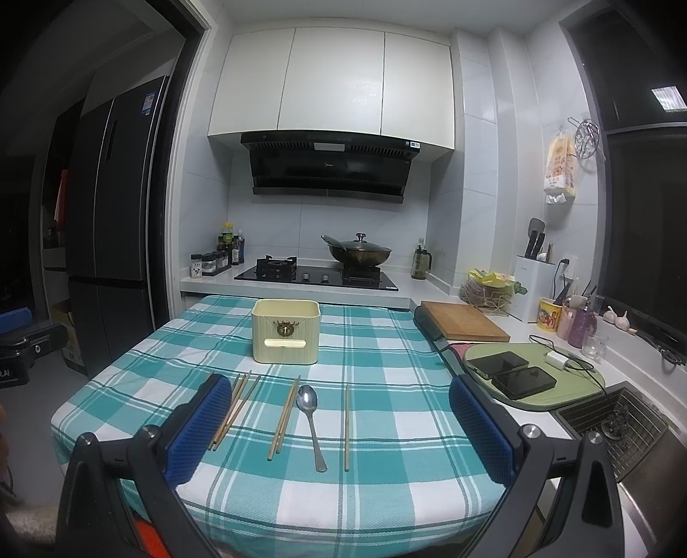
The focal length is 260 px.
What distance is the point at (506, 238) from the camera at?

992 mm

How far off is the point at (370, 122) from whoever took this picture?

1063 mm

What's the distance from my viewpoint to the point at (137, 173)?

860 mm

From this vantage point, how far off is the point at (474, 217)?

1071 mm

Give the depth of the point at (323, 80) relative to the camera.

991 mm

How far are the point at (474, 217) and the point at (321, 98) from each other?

937 mm

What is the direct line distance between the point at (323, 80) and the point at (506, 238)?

1174 mm

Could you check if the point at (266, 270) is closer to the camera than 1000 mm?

no

